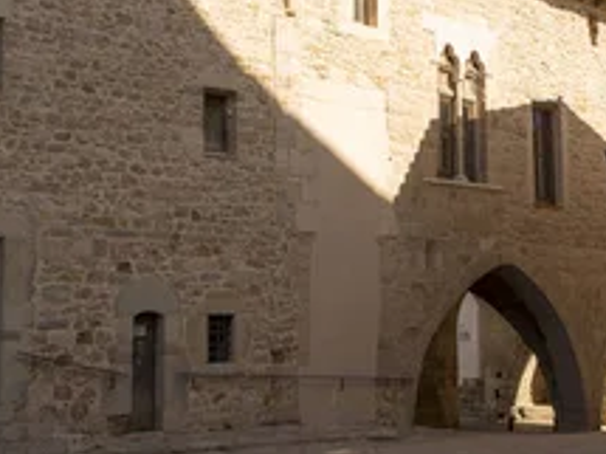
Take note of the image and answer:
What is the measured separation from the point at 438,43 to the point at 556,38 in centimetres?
338

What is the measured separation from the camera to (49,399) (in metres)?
12.8

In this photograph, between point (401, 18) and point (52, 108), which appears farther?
point (401, 18)

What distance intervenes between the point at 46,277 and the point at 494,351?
16.9 m

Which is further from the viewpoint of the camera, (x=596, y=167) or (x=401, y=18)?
(x=596, y=167)

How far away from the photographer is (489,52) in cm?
1862

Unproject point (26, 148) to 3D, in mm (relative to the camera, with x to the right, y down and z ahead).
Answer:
(-2820, -826, 12656)

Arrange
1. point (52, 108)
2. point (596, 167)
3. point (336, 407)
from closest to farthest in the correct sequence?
point (52, 108)
point (336, 407)
point (596, 167)

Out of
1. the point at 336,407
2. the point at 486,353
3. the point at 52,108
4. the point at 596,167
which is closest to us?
the point at 52,108

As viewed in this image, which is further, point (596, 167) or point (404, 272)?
point (596, 167)

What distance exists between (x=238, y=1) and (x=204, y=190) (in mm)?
2420

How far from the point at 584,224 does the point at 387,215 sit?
530 centimetres

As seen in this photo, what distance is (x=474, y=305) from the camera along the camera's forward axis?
28.1m

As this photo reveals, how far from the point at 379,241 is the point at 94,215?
4.65 meters

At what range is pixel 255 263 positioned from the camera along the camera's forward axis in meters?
14.8

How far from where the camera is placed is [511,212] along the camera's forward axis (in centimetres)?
1892

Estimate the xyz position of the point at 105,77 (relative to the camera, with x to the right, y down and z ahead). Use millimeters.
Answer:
(-2152, -1649, 13370)

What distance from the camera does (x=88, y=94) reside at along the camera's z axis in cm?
1320

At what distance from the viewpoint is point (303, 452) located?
13.3 metres

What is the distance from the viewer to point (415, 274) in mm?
16988

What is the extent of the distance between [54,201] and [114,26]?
2.10 m

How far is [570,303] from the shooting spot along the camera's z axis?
2000 cm

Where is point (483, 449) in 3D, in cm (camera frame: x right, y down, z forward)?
(200, 245, 1340)
